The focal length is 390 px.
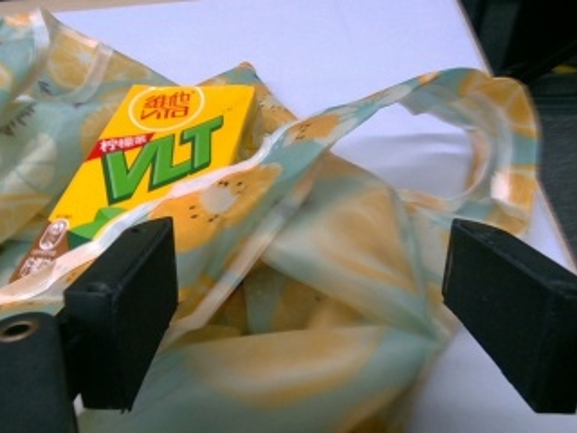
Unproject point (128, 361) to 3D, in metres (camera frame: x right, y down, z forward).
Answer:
(-0.028, 0.025, 0.067)

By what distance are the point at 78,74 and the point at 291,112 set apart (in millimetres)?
109

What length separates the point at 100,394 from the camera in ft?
0.21

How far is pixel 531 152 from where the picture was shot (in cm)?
18.3

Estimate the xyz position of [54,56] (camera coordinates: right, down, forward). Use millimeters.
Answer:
(-117, -80, 192)

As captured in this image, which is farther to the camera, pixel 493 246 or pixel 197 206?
pixel 197 206

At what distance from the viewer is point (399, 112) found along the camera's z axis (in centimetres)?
22.8

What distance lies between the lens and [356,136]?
0.22 m

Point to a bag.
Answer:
(273, 271)

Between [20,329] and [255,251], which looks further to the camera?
[255,251]

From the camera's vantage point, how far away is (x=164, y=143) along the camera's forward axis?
0.533 feet

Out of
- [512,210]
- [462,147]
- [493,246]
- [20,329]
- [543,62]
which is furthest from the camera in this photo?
[543,62]

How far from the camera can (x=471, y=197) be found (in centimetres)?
18.3

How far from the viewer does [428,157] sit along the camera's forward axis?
20.4 centimetres

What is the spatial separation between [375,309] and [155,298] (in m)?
0.07

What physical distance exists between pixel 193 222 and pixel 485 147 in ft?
0.49

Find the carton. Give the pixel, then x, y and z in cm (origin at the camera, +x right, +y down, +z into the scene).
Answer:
[155, 163], at (-5.3, -2.1, 15.5)

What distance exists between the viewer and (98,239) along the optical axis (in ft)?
0.43

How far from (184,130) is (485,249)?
12.7 cm
